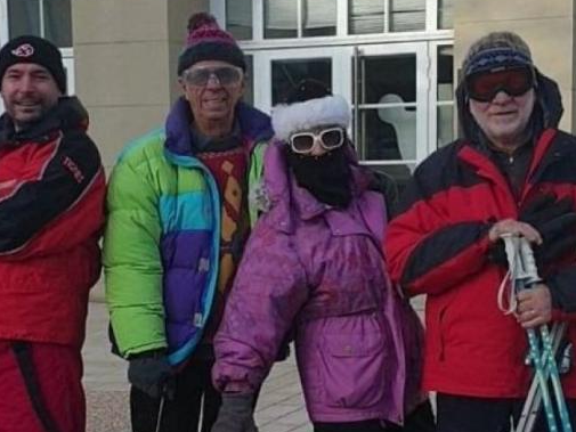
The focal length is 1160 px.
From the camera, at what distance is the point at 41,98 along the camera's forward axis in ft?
12.8

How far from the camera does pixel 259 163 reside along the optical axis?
3.92m

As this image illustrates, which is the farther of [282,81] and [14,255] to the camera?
[282,81]

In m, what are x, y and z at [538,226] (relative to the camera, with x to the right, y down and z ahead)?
(0.66, 0.03, 3.06)

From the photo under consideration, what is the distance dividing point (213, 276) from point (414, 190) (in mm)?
842

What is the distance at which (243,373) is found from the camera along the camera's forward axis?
3.40 meters

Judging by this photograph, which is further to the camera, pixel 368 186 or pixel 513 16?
pixel 513 16

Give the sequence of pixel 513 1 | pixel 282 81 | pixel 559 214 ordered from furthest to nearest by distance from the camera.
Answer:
pixel 282 81, pixel 513 1, pixel 559 214

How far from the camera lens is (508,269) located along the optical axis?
3093 millimetres

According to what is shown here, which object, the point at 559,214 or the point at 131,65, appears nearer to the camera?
the point at 559,214

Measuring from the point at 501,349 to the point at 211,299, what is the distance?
1070 millimetres

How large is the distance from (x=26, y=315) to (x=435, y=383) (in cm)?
137

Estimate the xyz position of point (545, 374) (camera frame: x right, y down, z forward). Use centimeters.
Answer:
(67, 41, 302)

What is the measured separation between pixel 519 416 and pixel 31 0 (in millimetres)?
9891

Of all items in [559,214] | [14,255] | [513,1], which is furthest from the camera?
[513,1]

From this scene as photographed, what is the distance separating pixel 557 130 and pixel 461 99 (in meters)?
0.29

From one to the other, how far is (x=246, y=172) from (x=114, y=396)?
12.5 ft

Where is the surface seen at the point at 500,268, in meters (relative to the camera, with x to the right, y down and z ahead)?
(0.58, 0.14, 3.13)

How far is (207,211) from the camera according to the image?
381 centimetres

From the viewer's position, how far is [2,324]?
3.75m

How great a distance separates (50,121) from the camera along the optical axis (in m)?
3.88

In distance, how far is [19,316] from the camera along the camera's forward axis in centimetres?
376

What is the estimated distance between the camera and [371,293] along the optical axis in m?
3.44
